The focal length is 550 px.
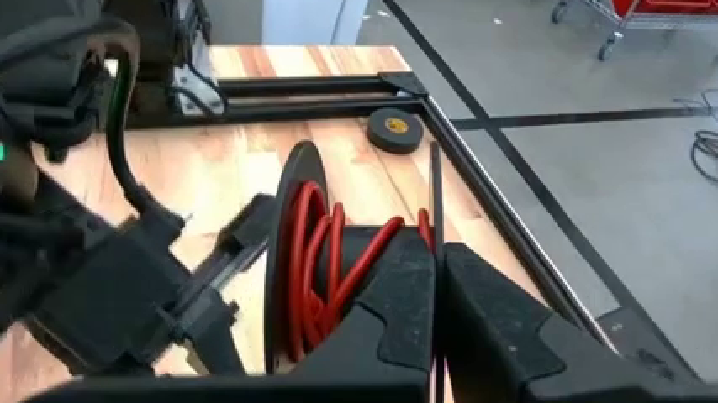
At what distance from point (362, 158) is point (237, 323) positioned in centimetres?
27.9

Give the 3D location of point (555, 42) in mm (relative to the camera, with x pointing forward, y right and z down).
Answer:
(2913, 1092, -880)

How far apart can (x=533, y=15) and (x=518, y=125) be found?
1194mm

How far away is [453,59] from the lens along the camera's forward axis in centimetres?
254.4

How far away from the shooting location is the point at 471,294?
0.080 metres

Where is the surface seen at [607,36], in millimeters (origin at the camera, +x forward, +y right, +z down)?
(3092, 1476, -981)

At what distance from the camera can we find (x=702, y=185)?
222.2cm

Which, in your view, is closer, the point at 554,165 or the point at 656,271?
the point at 656,271

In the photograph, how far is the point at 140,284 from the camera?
257mm

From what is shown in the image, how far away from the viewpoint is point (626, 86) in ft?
8.896

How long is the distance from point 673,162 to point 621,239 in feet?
2.246

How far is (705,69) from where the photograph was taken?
307.8cm

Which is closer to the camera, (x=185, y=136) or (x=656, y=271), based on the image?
(x=185, y=136)

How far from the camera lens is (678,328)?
164.9cm

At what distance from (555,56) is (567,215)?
1.246 m

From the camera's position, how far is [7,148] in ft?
0.678

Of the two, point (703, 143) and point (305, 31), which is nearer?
point (305, 31)

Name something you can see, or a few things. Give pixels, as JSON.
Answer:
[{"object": "reel", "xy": [303, 254]}]
